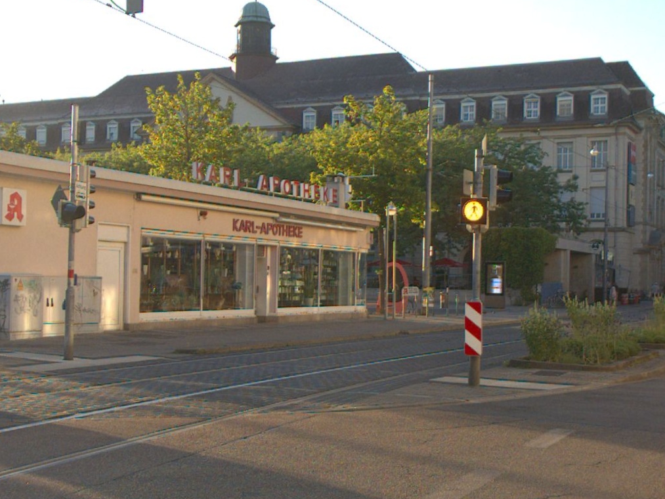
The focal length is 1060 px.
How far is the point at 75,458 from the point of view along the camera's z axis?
26.2 ft

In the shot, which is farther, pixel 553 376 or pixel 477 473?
pixel 553 376

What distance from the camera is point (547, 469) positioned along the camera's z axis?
27.7 ft

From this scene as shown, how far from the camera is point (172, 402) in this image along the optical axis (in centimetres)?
1193

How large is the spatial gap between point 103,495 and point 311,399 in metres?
5.72

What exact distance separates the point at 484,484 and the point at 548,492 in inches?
19.4

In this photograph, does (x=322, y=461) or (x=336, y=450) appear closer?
(x=322, y=461)

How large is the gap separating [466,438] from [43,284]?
16483mm

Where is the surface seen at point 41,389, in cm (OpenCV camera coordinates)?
(-364, 166, 1312)

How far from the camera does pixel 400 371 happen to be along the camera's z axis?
54.5 ft

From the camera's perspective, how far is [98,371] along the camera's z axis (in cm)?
1571

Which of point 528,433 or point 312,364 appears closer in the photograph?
point 528,433

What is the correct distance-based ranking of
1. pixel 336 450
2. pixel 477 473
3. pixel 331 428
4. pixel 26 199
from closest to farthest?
pixel 477 473
pixel 336 450
pixel 331 428
pixel 26 199

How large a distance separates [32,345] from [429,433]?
12322 mm

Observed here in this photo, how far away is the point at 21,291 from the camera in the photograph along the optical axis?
23606 millimetres

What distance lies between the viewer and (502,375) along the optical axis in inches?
629

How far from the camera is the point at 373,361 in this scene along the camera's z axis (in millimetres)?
18777

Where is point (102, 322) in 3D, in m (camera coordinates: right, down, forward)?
(-5.85, 1.78, 26.75)

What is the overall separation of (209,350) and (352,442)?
1179 cm

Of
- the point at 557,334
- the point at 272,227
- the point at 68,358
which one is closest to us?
the point at 68,358

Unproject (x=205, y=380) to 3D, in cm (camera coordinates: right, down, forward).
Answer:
(-174, 172, 1449)

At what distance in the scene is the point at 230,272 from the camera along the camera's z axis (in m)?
35.1

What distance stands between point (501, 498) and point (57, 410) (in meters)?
5.41
